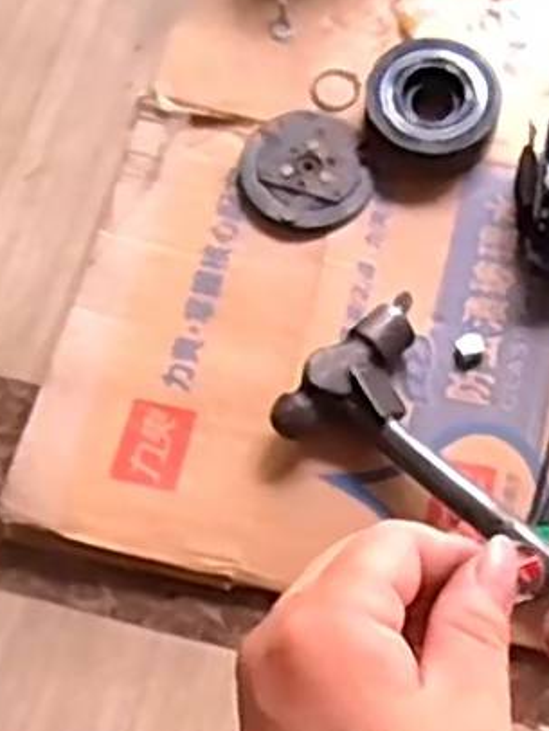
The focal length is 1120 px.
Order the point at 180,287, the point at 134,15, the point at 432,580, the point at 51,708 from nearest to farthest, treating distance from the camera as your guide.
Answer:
the point at 432,580 → the point at 51,708 → the point at 180,287 → the point at 134,15

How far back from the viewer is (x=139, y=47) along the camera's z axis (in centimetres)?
97.0

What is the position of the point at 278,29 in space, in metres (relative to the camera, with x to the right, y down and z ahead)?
(0.004, -0.278, 0.944)

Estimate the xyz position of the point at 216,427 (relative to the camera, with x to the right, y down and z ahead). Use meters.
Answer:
(-0.041, 0.045, 0.809)

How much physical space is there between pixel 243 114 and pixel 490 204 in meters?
0.210

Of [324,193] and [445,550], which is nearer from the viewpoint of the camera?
[445,550]

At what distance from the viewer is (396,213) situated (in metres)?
0.866

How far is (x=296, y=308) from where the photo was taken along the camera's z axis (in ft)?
2.757

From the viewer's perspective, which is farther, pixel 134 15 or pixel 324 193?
pixel 134 15

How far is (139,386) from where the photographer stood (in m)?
0.824

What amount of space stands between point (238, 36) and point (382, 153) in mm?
173

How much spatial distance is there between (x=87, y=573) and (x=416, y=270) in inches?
12.90

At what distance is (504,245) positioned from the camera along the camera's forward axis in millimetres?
848

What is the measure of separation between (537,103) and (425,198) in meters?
0.128

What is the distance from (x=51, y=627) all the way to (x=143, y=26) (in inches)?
20.21

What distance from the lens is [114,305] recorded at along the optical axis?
856 mm

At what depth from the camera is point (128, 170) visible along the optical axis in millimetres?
905

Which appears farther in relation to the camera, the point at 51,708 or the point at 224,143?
the point at 224,143

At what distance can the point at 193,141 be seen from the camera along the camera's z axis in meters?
0.904

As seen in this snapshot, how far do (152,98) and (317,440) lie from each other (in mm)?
325

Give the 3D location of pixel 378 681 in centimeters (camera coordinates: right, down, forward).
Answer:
(2.6, 7.7, 26.9)

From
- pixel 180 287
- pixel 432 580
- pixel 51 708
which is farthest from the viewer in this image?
pixel 180 287

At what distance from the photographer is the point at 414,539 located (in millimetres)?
304
